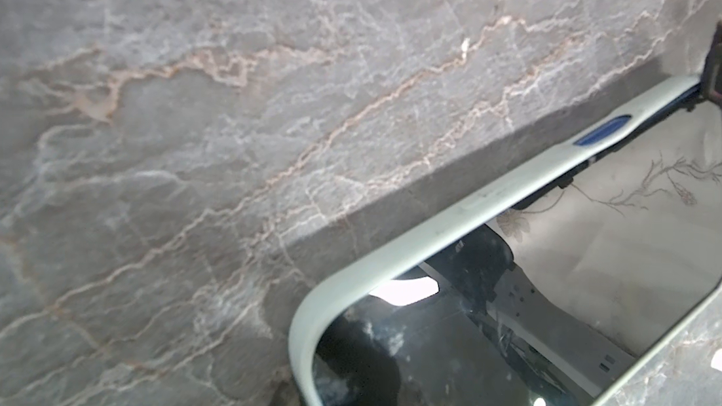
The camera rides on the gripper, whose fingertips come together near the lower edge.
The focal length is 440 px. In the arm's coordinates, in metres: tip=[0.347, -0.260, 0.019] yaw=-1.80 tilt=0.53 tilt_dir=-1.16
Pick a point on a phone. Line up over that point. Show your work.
Phone: pixel (514, 306)
Going straight down, the gripper lands at: (346, 400)
Gap right in the image ~ 0.050 m
Gap up in the image ~ 0.009 m
Image right, in the arm's axes = (cos(yaw), sin(yaw)) = (cos(-1.80), sin(-1.80)) = (-0.227, -0.974)
Image up, in the arm's axes = (-sin(yaw), cos(yaw)) = (0.974, -0.227)
Move = gap right * image right + gap up * image up = 0.050 * (-0.227, -0.974) + 0.009 * (0.974, -0.227) = (-0.003, -0.051) m
New position = tip + move = (0.347, -0.260) + (-0.003, -0.051) = (0.344, -0.311) m
Length of the move = sqrt((-0.003)**2 + (-0.051)**2) = 0.051 m
Lined up before the move (within 0.02 m)? 0.051 >= 0.02, so no
